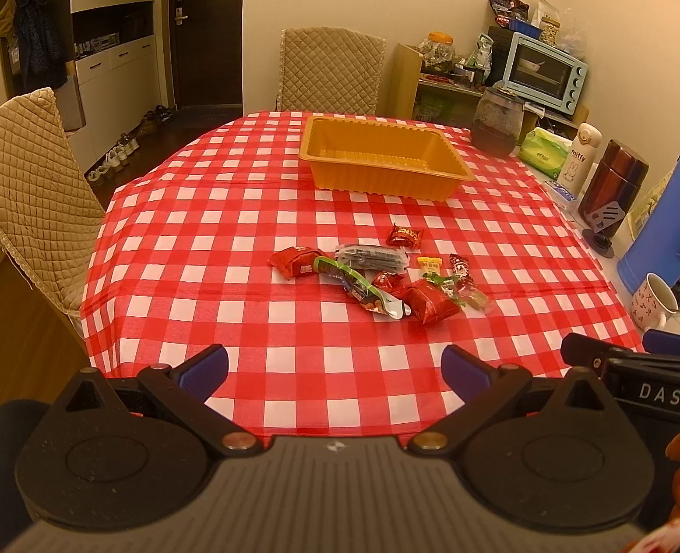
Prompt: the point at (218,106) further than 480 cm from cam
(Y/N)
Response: N

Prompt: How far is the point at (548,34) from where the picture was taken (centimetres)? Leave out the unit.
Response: 91.6

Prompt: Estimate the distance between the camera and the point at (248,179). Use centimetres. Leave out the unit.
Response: 51.0

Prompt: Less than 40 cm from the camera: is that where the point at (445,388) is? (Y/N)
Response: Y

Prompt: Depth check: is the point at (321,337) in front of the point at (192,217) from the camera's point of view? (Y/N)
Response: Y

